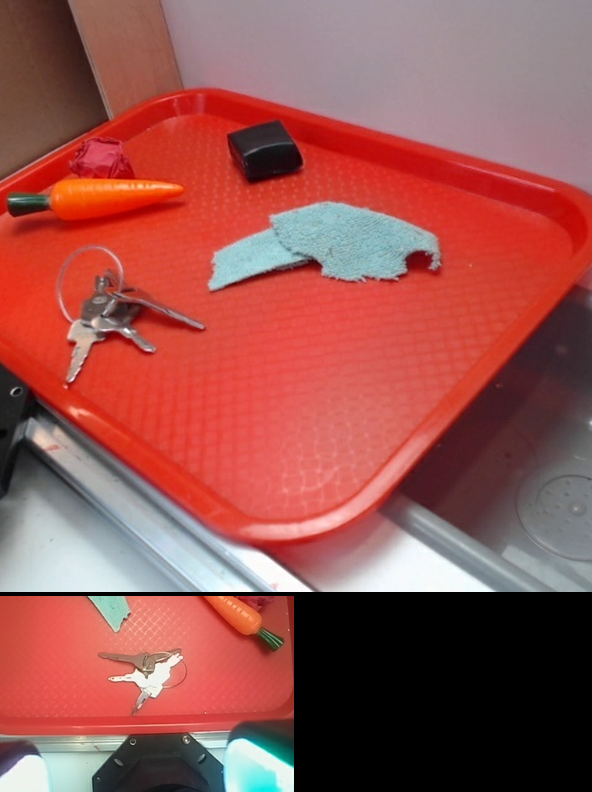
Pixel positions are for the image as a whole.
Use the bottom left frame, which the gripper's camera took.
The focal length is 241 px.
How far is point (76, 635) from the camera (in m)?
0.29
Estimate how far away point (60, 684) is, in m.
0.29
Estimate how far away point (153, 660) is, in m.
0.29
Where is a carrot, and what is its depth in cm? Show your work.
Pixel: (228, 607)
Edges: (228, 623), (244, 603)
Apparent size = √((244 − 228)² + (623 − 603)²) = 26 px
Actual size ≈ 2.8 cm
Depth = focal length × actual size / apparent size = 241 × 2.8 / 26 = 26.0 cm
